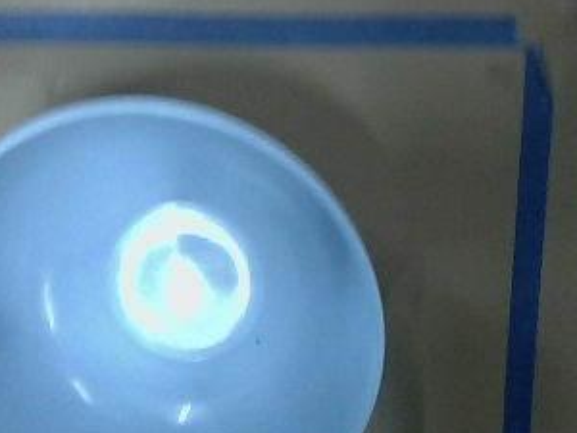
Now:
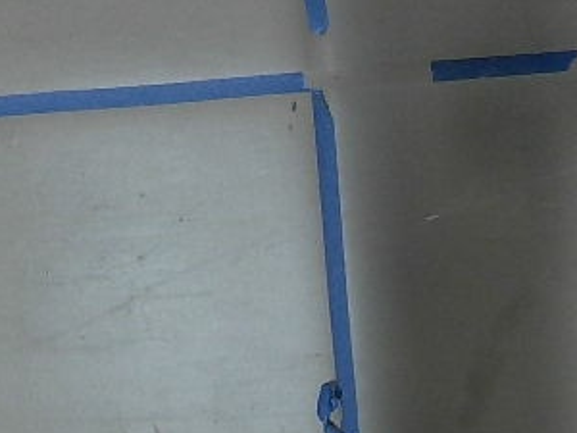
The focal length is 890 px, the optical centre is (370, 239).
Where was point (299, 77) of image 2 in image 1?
[509, 25]
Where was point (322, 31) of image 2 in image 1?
out of view
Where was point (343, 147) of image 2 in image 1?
[562, 140]
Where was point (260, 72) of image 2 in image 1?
[451, 12]
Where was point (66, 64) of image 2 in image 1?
out of view
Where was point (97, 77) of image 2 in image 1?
out of view
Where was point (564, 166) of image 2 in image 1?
out of view
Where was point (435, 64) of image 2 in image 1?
out of view
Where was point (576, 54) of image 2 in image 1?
out of view
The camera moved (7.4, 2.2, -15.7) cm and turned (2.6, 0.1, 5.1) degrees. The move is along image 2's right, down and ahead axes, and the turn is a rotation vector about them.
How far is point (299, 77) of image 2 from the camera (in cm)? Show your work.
Same point in image 1: (509, 25)
Lens distortion: small
Without the rotation = (509, 25) rotated by (-2.6, -0.1, -5.1) degrees = (488, 56)
Parallax in x = 488 − 299 = 189 px
Pixels from centre = 488 − 370 = 118 px
Depth = (focal length × move right − pixels from centre × move ahead) ÷ parallax = (890 × 7.4 − 118 × (-15.7)) ÷ 189 = (6586 − (-1852.6)) ÷ 189 = 8438.6 ÷ 189 = 44.6 cm
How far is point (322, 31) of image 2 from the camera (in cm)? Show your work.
Same point in image 1: out of view, so can't triangulate
Depth by eye ≈ 44.1 cm
